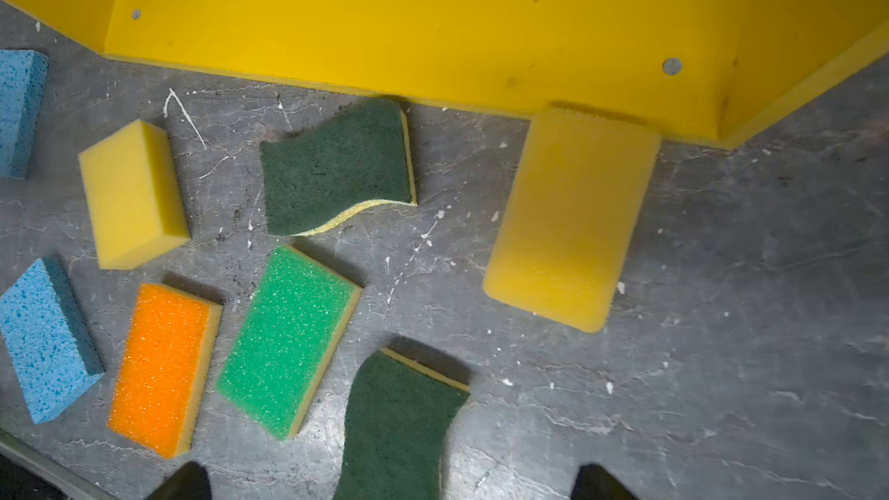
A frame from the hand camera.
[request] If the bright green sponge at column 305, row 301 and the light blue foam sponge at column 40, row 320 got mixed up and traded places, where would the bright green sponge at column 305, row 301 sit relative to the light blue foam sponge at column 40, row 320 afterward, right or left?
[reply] left
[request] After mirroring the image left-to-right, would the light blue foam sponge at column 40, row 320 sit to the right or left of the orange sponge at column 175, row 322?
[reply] right
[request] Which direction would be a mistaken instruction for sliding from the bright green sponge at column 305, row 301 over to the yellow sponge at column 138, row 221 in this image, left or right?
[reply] right
